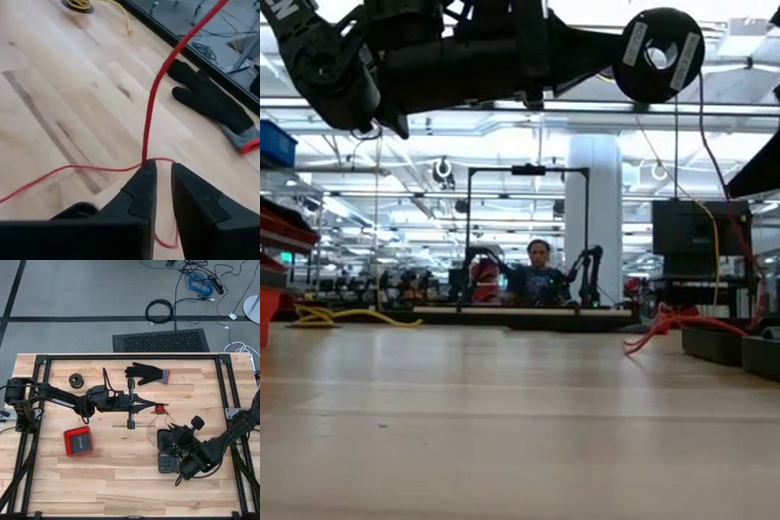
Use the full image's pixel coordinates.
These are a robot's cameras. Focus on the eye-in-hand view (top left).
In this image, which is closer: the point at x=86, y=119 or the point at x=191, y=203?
the point at x=191, y=203
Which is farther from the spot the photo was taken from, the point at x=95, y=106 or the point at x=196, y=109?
the point at x=196, y=109
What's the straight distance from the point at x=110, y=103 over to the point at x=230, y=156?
roughly 18.4 centimetres
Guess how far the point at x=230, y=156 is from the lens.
roughly 32.5 centimetres
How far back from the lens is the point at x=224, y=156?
roughly 32.1 centimetres
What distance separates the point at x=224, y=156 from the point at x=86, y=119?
roughly 19.4 centimetres
